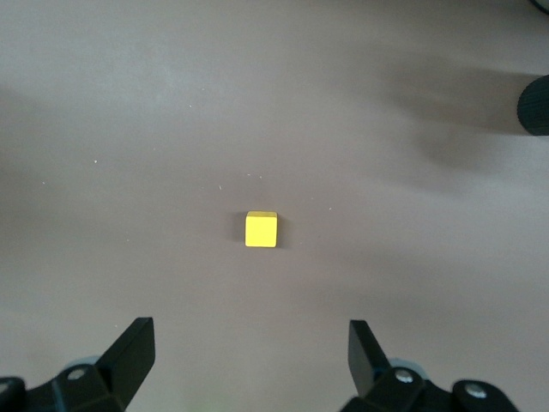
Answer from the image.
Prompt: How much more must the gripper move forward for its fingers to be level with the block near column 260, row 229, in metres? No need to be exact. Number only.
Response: 0.37

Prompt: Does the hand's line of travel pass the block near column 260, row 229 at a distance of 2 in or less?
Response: Yep

